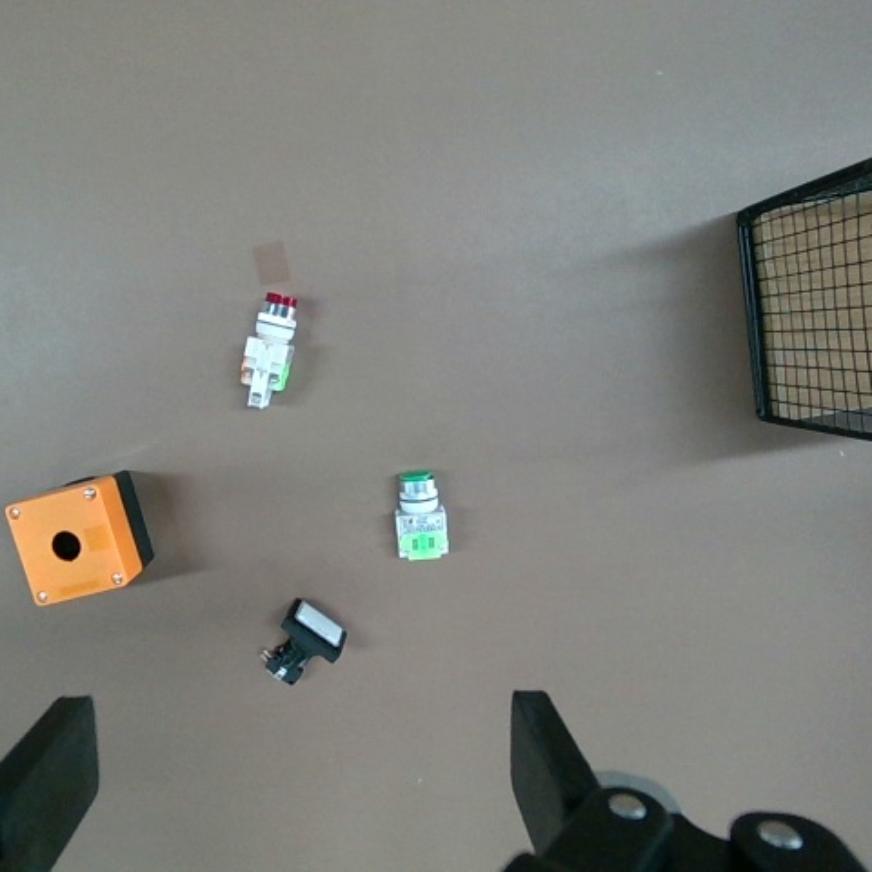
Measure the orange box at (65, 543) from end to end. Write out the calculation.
True size ≈ 9.0 cm
Opposite edges: (20, 557), (143, 521)
Apparent size = √((143 − 20)² + (557 − 521)²) = 128 px
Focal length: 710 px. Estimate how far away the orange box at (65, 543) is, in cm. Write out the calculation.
Distance = focal length × true size ÷ apparent size = 710 × 9.0 ÷ 128 = 49.9 cm
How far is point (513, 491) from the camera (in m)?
0.547
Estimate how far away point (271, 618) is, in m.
0.569
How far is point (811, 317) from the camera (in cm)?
49.9
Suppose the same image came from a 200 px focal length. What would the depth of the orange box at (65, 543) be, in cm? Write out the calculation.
Distance = focal length × true size ÷ apparent size = 200 × 9.0 ÷ 128 = 14.1 cm
